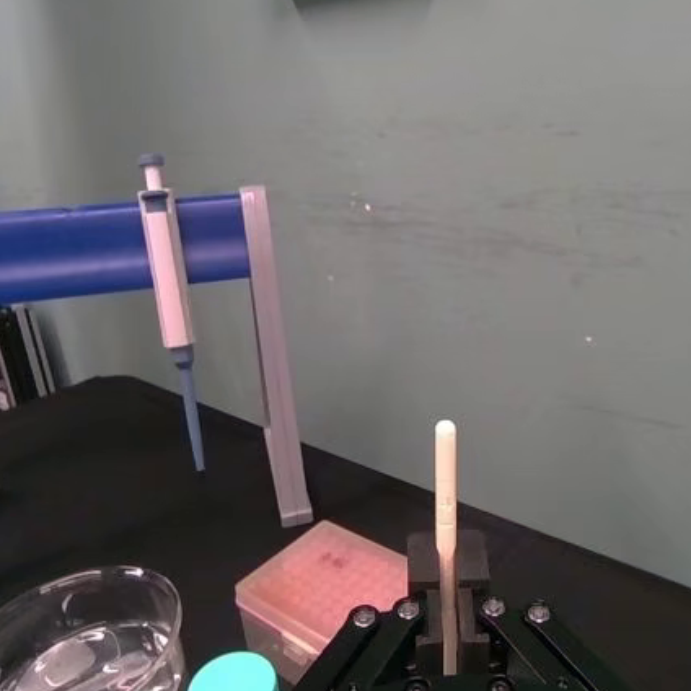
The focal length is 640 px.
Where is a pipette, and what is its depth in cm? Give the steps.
Location: (157, 201)
Edge pixels: (148, 154), (201, 470)
Size in pixels = √((201 - 148)² + (470 - 154)²) = 320 px
Real size ≈ 24.6 cm
Distance = focal length × real size / size in pixels = 640 × 24.6 / 320 = 49.2 cm
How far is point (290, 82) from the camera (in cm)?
90.2
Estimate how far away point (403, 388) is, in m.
0.949
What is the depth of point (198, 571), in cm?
49.4
